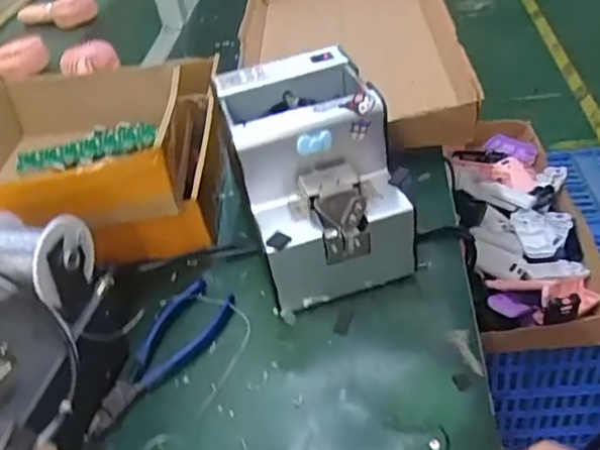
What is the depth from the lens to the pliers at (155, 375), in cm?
46.2
